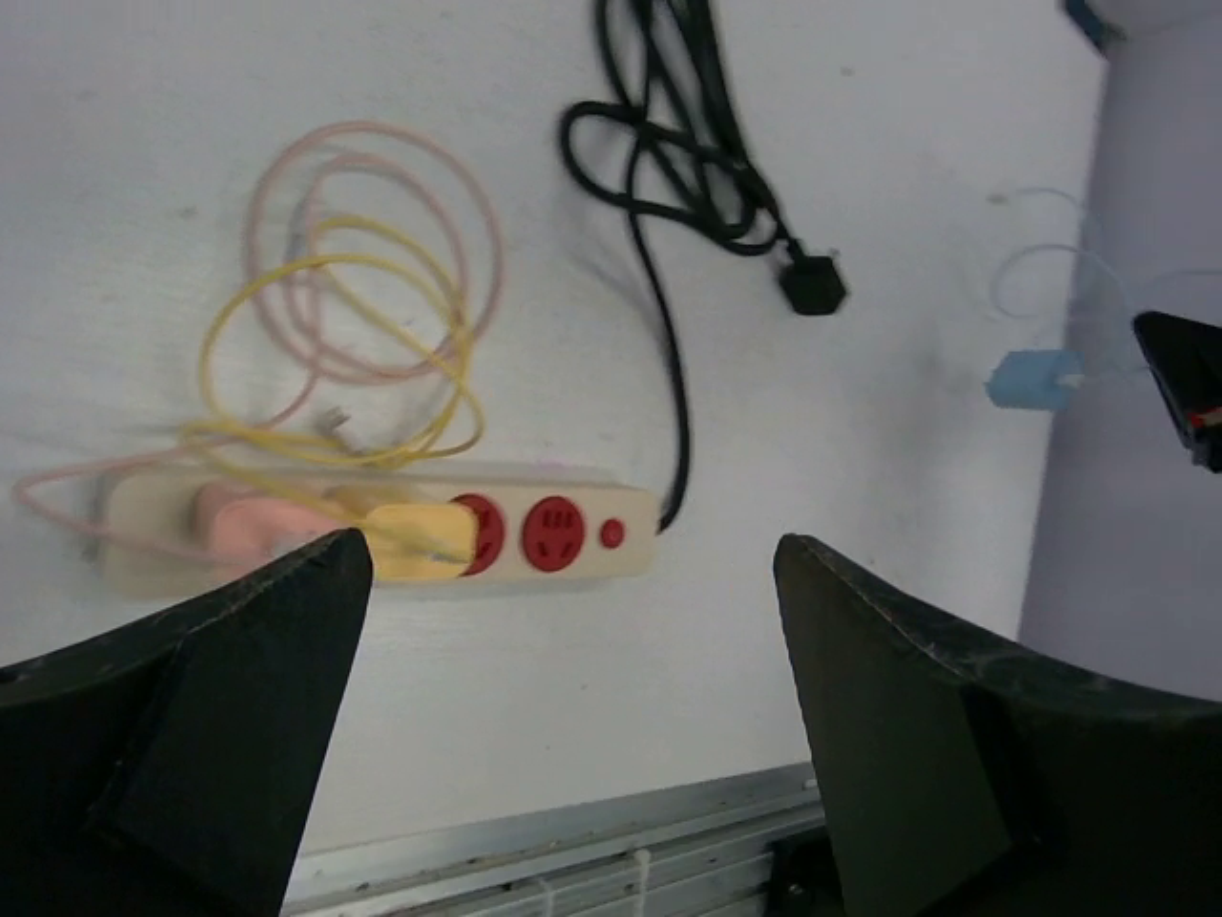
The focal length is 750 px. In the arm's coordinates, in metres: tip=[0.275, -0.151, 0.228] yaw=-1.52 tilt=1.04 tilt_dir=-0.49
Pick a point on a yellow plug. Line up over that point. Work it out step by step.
Yellow plug: at (422, 543)
Going straight down, the gripper lands at: (324, 499)
Gap right in the picture ≈ 0.033 m
Gap up in the picture ≈ -0.018 m
Picture right, in the arm's axes = (cos(yaw), sin(yaw)) = (cos(-1.52), sin(-1.52)) = (0.051, -0.999)
Picture up, in the arm's axes = (-sin(yaw), cos(yaw)) = (0.999, 0.051)
Move = gap right × picture right + gap up × picture up = 0.033 × (0.051, -0.999) + (-0.018) × (0.999, 0.051) = (-0.016, -0.034) m
New position = tip + move = (0.275, -0.151) + (-0.016, -0.034) = (0.259, -0.185) m
Distance to move = √((-0.016)² + (-0.034)²) = 0.038 m
Lined up already (within 0.02 m)? 0.038 ≥ 0.02, so no
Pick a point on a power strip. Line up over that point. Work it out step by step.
Power strip: at (548, 524)
Going straight down, the gripper lands at: (324, 499)
Gap right in the picture ≈ 0.120 m
Gap up in the picture ≈ -0.022 m
Picture right, in the arm's axes = (cos(yaw), sin(yaw)) = (cos(-1.52), sin(-1.52)) = (0.051, -0.999)
Picture up, in the arm's axes = (-sin(yaw), cos(yaw)) = (0.999, 0.051)
Move = gap right × picture right + gap up × picture up = 0.120 × (0.051, -0.999) + (-0.022) × (0.999, 0.051) = (-0.016, -0.121) m
New position = tip + move = (0.275, -0.151) + (-0.016, -0.121) = (0.259, -0.272) m
Distance to move = √((-0.016)² + (-0.121)²) = 0.122 m
Lined up already (within 0.02 m)? 0.122 ≥ 0.02, so no
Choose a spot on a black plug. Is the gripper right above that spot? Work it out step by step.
Black plug: at (812, 285)
Going straight down, the gripper lands at: (324, 499)
Gap right in the picture ≈ 0.317 m
Gap up in the picture ≈ 0.111 m
Picture right, in the arm's axes = (cos(yaw), sin(yaw)) = (cos(-1.52), sin(-1.52)) = (0.051, -0.999)
Picture up, in the arm's axes = (-sin(yaw), cos(yaw)) = (0.999, 0.051)
Move = gap right × picture right + gap up × picture up = 0.317 × (0.051, -0.999) + 0.111 × (0.999, 0.051) = (0.127, -0.311) m
New position = tip + move = (0.275, -0.151) + (0.127, -0.311) = (0.402, -0.462) m
Distance to move = √(0.127² + (-0.311)²) = 0.336 m
Lined up (within 0.02 m)? 0.336 ≥ 0.02, so no
